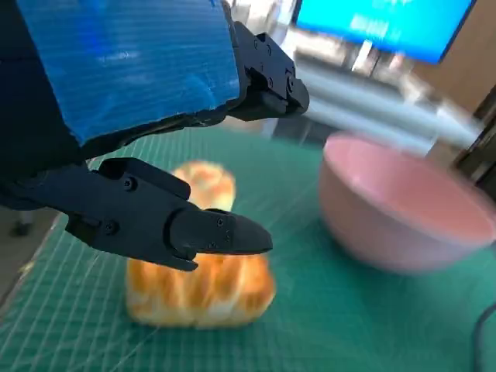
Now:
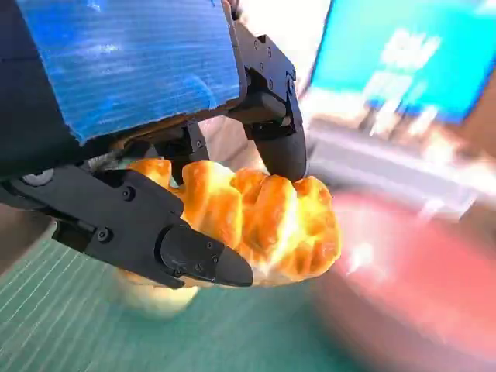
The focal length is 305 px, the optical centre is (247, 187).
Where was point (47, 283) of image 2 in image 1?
hidden
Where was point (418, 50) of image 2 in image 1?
out of view
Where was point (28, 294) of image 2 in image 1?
hidden
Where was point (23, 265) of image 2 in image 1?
hidden
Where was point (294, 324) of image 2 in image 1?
[315, 232]
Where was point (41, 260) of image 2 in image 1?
hidden
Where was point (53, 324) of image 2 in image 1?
hidden
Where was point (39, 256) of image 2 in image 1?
hidden
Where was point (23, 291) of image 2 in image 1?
hidden
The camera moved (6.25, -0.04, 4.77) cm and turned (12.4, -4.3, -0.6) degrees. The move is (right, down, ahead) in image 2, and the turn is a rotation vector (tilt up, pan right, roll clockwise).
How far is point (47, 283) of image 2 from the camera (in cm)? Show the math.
Same point in image 1: hidden, so can't triangulate
Estimated depth: about 25.7 cm
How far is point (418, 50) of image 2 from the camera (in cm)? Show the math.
Same point in image 1: out of view, so can't triangulate
Estimated depth: about 89.8 cm
